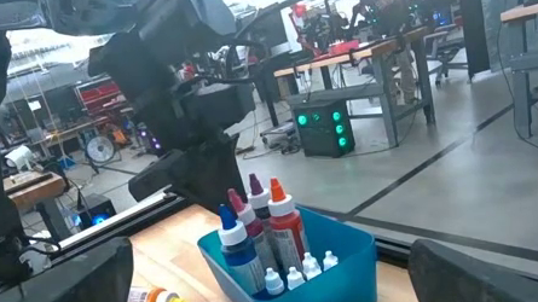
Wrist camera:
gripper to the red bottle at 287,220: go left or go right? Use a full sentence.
Measured against the claw, the red bottle at 287,220 lies right.

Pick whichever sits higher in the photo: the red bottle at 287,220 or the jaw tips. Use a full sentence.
The red bottle at 287,220 is higher in the photo.

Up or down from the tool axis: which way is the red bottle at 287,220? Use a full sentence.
To aim directly at the red bottle at 287,220, the end effector must shift, in its own frame, down.

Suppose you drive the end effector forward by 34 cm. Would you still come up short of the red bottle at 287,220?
no

